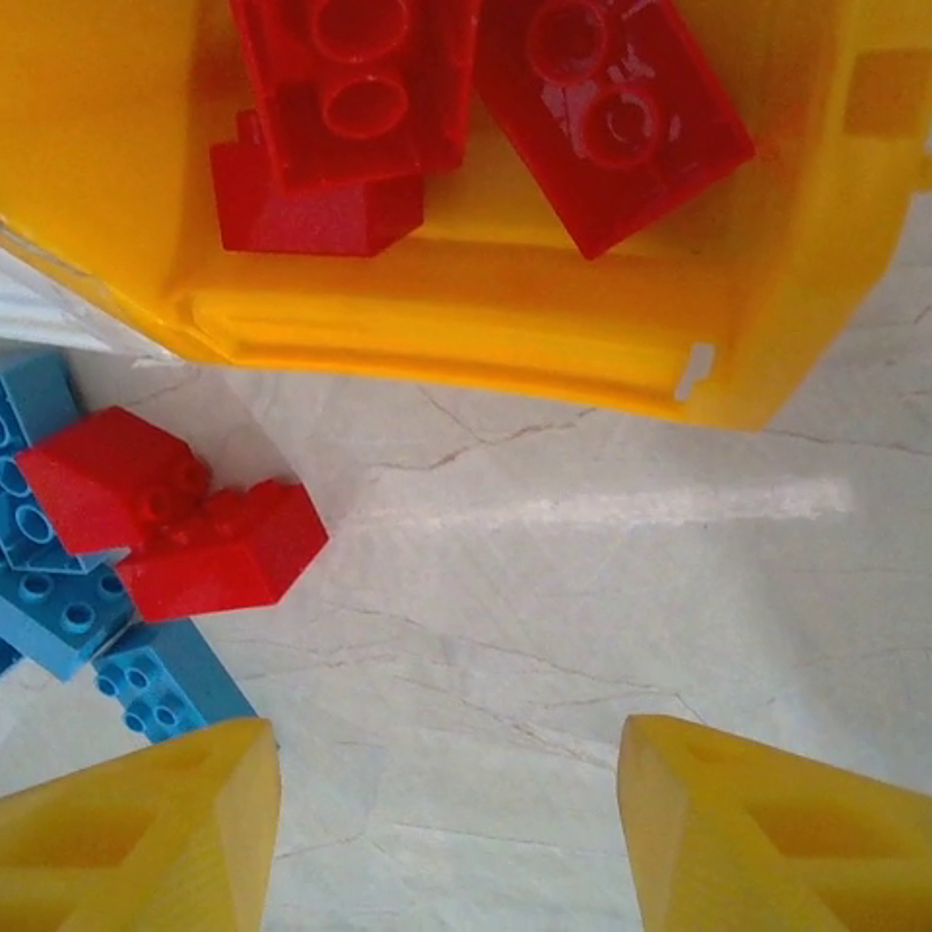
**Estimate the sideways and vertical offset of the yellow bin @ (x=463, y=331) from the gripper's line of sight. Give it in mm. Digits only. Positive means right and down.**
[3, -36]

**Looking down the gripper's axis, how far ahead of the tips is the yellow bin @ (x=463, y=331) in mm? Digits only.**
60

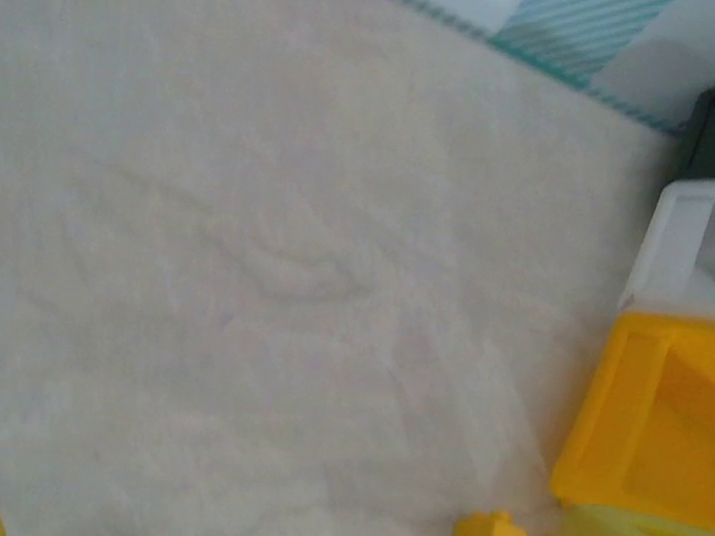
**Looking down the gripper's axis, how far ahead of the tips is the yellow-orange bin @ (x=663, y=423) in mm? Digits only.**
198

